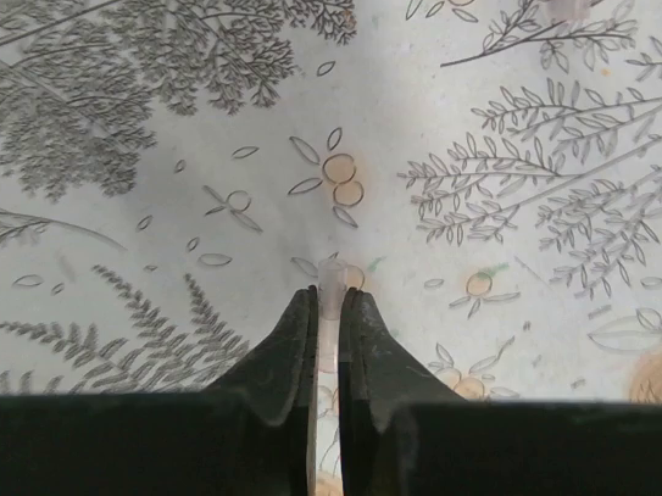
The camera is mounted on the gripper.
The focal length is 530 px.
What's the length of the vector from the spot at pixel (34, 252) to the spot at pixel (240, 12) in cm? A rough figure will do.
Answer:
10 cm.
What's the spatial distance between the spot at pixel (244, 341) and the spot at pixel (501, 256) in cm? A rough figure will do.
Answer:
9 cm.
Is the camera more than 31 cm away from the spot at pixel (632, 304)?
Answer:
No.
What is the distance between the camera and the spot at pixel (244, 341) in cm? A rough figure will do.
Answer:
18 cm.
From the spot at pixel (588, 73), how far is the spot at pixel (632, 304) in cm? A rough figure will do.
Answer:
8 cm.
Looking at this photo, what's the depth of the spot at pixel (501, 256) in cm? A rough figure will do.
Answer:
16 cm.
